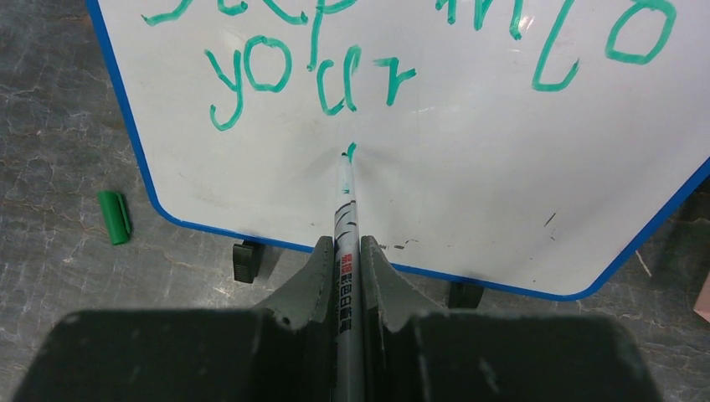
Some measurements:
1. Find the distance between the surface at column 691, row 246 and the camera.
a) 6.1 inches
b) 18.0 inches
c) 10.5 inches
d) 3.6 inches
c
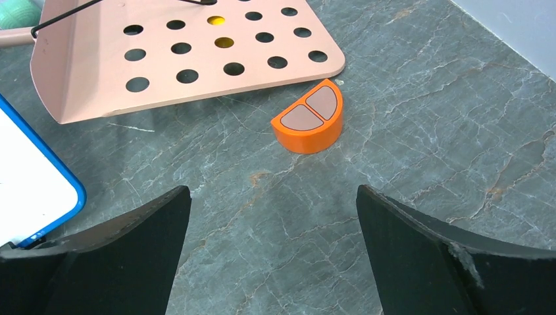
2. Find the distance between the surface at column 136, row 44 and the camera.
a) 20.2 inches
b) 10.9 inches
b
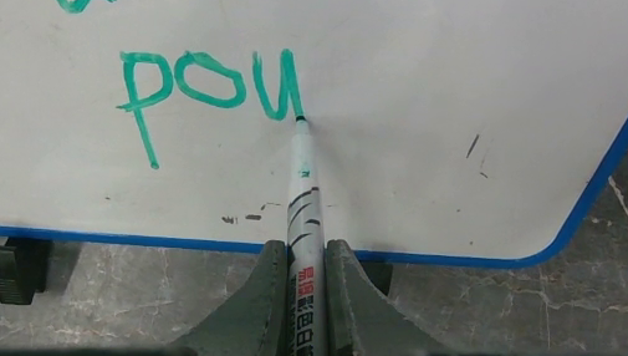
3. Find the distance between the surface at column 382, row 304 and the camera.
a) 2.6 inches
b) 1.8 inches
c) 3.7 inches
c
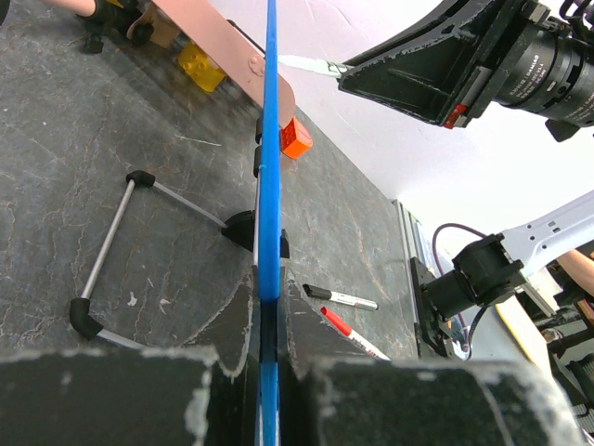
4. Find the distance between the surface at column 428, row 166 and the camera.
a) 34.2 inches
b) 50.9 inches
a
